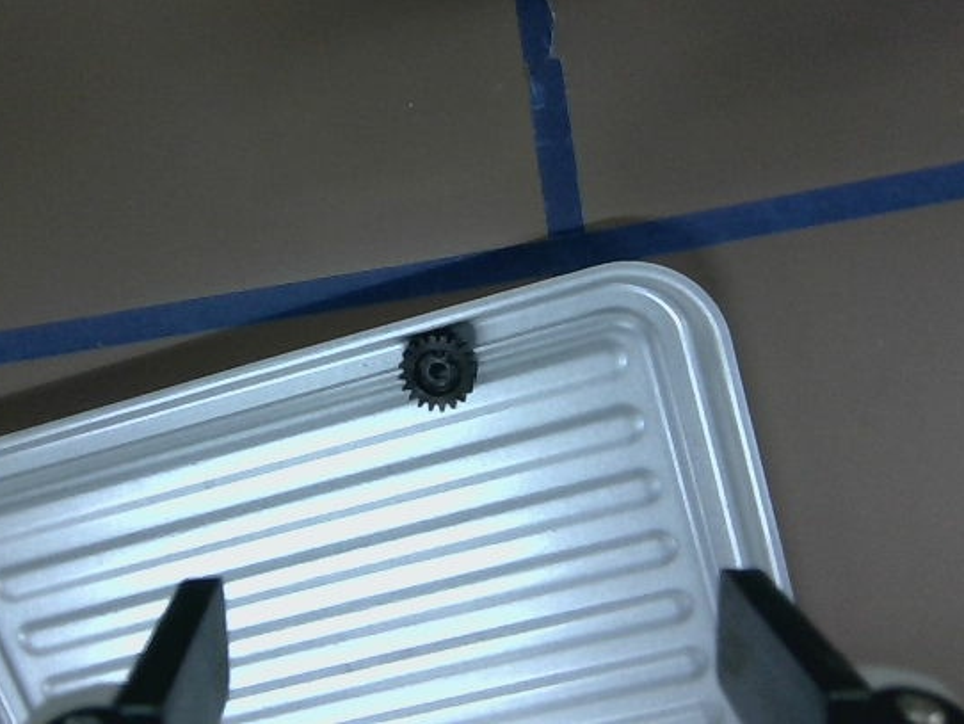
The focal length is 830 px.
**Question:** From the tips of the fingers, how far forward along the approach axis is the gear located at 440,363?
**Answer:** Close to 60 mm.

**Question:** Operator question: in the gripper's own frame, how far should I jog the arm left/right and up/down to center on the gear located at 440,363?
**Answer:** Move 3 mm to the left and 34 mm up.

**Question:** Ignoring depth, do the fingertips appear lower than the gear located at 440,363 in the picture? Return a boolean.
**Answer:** True.

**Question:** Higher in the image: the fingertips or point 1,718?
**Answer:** In the image, the fingertips appear higher than point 1,718.

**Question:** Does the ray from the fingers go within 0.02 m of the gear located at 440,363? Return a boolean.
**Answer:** false

